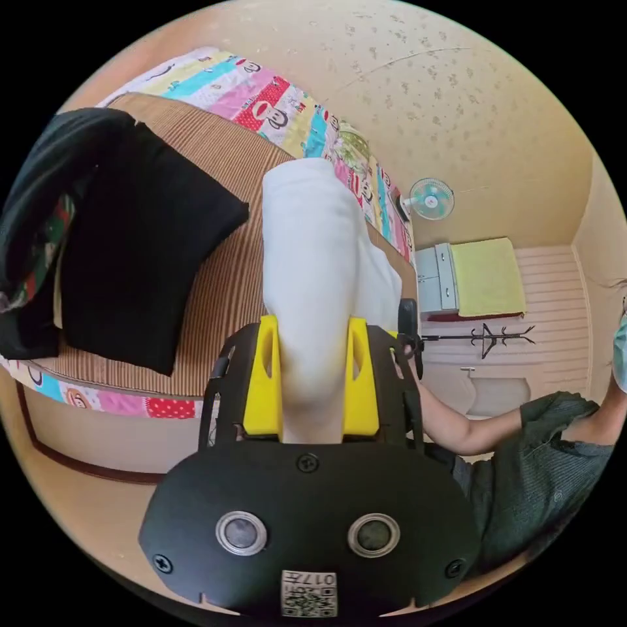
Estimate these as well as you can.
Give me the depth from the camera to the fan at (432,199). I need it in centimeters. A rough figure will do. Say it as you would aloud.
one hundred seventeen centimetres

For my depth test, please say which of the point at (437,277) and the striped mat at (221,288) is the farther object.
the point at (437,277)

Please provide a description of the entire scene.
A gripper with yellow jaws holds a piece of white fabric above a bed covered with a brown striped mat and a colourful printed sheet. Dark clothing lies on the bed, and part of a person is visible at the right. An electric fan and a dark stand with several arms can be seen further back in the room.

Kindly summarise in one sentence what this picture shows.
The picture shows a gripper grasping white fabric over a bed in a room, with dark clothing lying nearby.

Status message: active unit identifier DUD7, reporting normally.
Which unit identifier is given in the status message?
The unit identifier given is DUD7.

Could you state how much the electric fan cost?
The price of the fan cannot be determined from the photograph.

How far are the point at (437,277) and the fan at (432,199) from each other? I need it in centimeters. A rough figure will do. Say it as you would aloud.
one hundred twenty-nine centimetres

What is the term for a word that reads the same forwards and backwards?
Such a word is called a palindrome.

